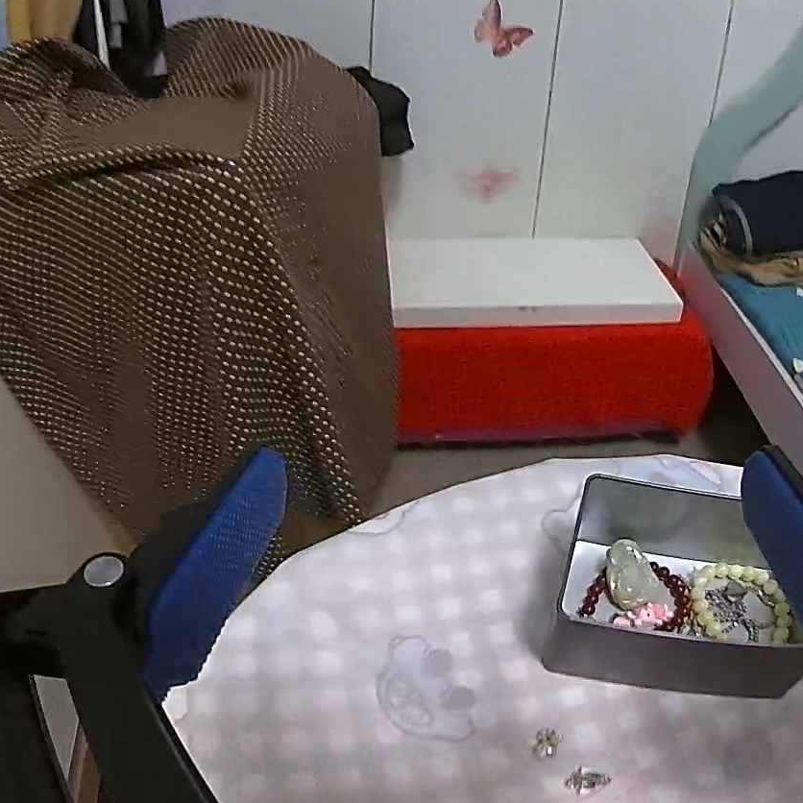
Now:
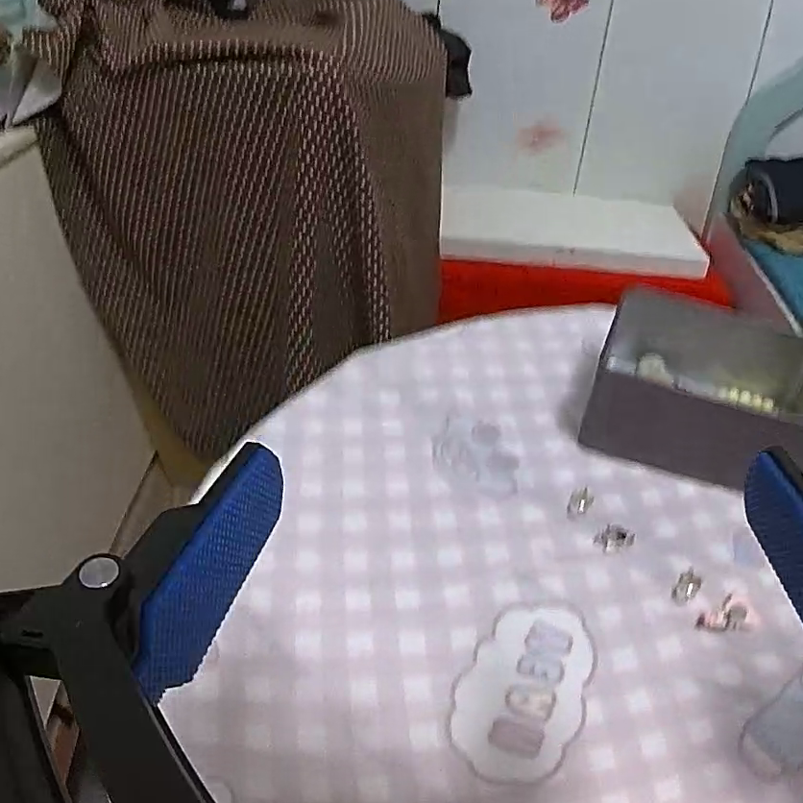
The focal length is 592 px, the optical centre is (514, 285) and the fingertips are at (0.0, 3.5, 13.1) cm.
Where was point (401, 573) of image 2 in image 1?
out of view
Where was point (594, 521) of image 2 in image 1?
[564, 762]
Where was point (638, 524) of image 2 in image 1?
[614, 759]
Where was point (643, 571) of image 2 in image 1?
out of view
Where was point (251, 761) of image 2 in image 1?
out of view
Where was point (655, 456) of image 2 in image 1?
[632, 675]
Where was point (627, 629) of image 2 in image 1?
out of view
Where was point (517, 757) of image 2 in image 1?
out of view
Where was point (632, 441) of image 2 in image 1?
[604, 668]
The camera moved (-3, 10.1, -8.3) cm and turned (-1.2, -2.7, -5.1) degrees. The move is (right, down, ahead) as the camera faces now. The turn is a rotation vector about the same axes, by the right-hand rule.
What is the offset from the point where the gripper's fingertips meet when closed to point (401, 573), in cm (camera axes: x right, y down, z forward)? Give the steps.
Same point in image 1: out of view, so can't triangulate
Depth by eye ≈ 26.6 cm
Right of the camera ≈ -5.6 cm
Down from the camera ≈ 14.4 cm
Offset = (right, down, depth) - fingertips = (-5.6, 14.4, 26.6) - (0.0, 3.5, 13.1) = (-5.6, 10.9, 13.5) cm
Between the fingers? no
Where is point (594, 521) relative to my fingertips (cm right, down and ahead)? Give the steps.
Same point in image 1: (564, 762)
Lens distortion: too large to triangulate
Depth by eye ≈ 30.9 cm
Right of the camera ≈ 4.4 cm
Down from the camera ≈ 13.2 cm
Offset = (right, down, depth) - fingertips = (4.4, 13.2, 30.9) - (0.0, 3.5, 13.1) = (4.4, 9.7, 17.8) cm
Between the fingers? no
